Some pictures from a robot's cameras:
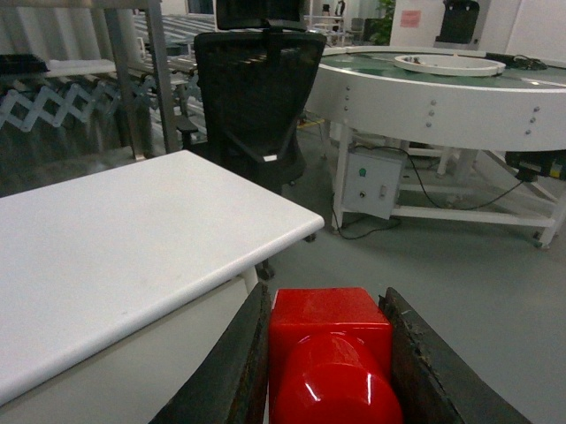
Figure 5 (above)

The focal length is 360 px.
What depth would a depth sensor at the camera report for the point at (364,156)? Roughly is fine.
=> 1.7m or so.
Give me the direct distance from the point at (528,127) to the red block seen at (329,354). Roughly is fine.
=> Around 1.7m, point to point.
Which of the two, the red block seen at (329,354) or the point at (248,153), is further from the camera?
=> I think the point at (248,153).
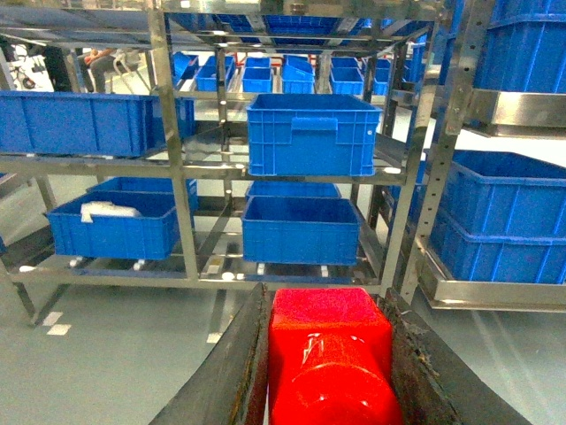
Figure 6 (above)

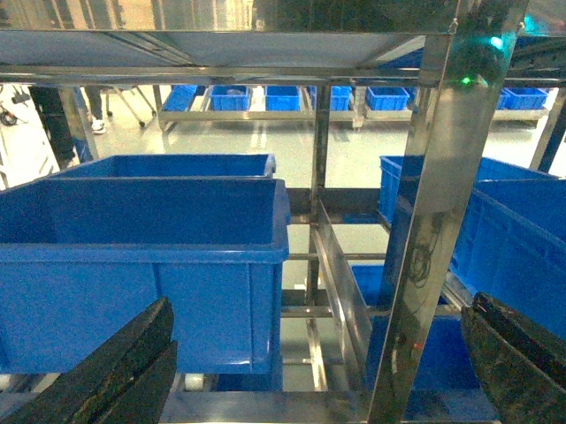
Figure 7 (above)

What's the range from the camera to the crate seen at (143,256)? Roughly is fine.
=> The camera is 0.4m from the crate seen at (143,256).
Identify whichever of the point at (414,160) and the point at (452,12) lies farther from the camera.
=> I think the point at (414,160).
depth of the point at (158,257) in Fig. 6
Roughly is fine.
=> About 1.3m.
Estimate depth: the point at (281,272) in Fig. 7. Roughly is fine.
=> Depth: 0.4m.
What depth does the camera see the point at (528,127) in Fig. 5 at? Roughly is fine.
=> The point at (528,127) in Fig. 5 sits about 1.4m away.
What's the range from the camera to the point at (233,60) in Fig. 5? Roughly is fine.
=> Maybe 1.2m.
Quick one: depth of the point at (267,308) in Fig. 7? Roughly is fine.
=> 0.4m or so.
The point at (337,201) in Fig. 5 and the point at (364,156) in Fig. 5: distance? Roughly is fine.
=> Around 0.3m, point to point.
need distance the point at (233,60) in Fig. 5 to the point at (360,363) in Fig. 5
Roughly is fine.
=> Looks like 1.3m.
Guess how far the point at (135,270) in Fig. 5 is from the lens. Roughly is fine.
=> 0.5m, roughly.
